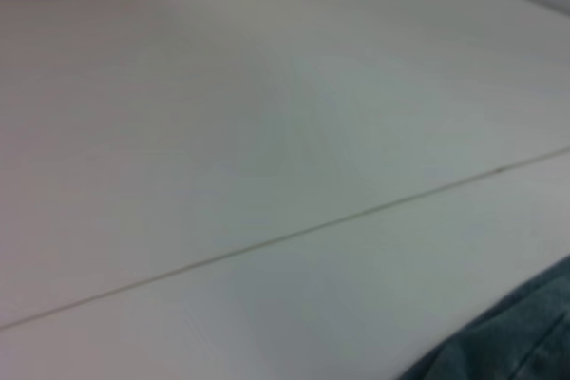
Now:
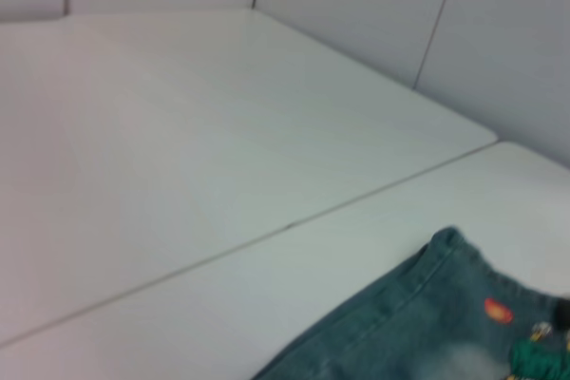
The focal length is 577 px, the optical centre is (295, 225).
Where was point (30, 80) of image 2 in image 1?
[231, 33]
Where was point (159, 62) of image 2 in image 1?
[351, 18]
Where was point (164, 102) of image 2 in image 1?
[358, 54]
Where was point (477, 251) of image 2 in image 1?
out of view
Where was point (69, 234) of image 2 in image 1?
[270, 171]
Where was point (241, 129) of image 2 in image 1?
[440, 81]
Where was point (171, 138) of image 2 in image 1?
[366, 87]
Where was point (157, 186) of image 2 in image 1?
[354, 132]
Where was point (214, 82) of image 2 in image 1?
[408, 36]
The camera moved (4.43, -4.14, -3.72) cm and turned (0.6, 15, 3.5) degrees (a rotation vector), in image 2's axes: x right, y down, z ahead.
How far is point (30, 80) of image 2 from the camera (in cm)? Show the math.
Same point in image 1: (231, 33)
Lens distortion: small
With the camera's turn undone = (231, 33) rotated by (-0.6, -15, -3.5) degrees = (58, 36)
Parallax in y = 36 - 80 = -44 px
Pixels from centre = 36 - 225 = -189 px
Depth = (focal length · move down - pixels from centre · move ahead) / parallax = (577 · (-4.14) - (-189) · (-3.72)) / (-44) = (-2388.78 - 703.08) / (-44) = -3091.86 / (-44) = 70.3 cm
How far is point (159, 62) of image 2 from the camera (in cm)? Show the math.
Same point in image 1: (351, 18)
Lens distortion: small
With the camera's turn undone = (351, 18) rotated by (-0.6, -15, -3.5) degrees = (186, 24)
Parallax in y = 24 - 62 = -38 px
Pixels from centre = 24 - 225 = -201 px
Depth = (focal length · move down - pixels from centre · move ahead) / parallax = (577 · (-4.14) - (-201) · (-3.72)) / (-38) = (-2388.78 - 747.72) / (-38) = -3136.5 / (-38) = 82.5 cm
